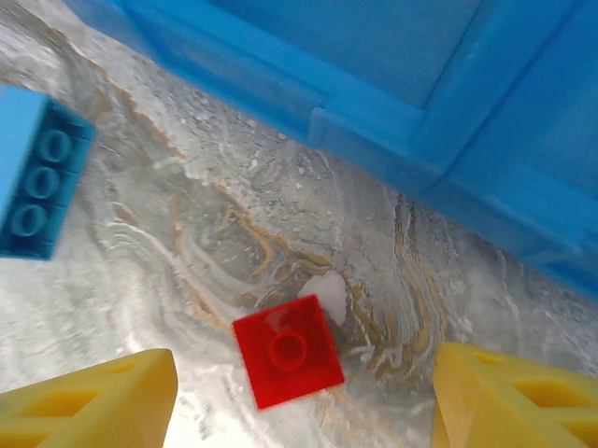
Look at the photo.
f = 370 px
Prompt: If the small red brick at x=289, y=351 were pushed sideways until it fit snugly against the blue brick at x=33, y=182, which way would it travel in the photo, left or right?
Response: left

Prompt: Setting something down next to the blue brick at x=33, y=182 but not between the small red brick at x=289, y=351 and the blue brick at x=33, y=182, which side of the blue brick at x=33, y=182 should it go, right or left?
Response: left

